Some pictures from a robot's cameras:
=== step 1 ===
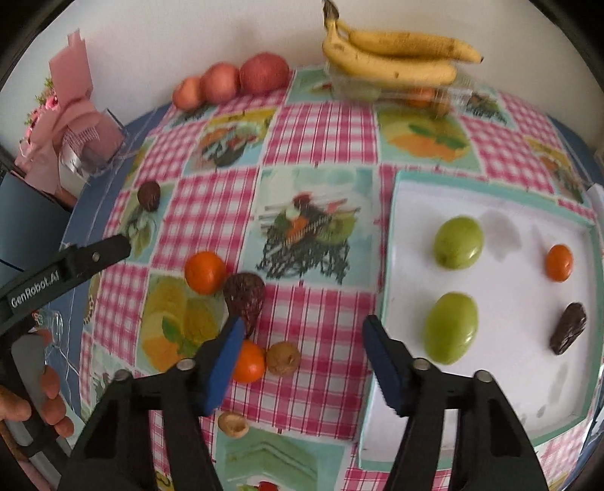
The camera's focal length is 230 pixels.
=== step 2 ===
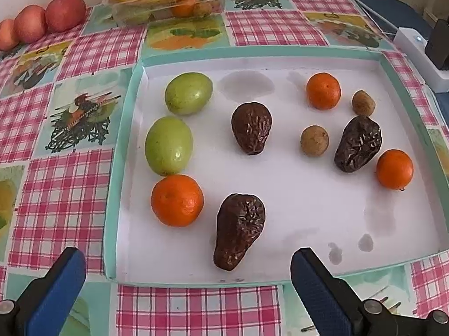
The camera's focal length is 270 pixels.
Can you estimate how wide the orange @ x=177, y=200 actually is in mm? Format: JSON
{"value_mm": 37}

